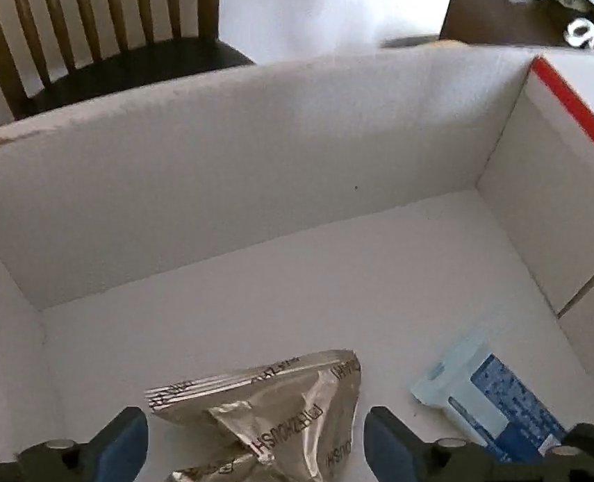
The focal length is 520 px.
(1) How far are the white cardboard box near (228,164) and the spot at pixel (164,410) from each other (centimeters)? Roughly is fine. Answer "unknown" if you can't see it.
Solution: 11
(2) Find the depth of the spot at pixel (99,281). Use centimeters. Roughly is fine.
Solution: 25
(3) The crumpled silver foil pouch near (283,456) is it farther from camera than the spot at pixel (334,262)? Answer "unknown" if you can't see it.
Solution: no
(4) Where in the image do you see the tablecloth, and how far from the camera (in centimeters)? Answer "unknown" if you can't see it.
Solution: unknown
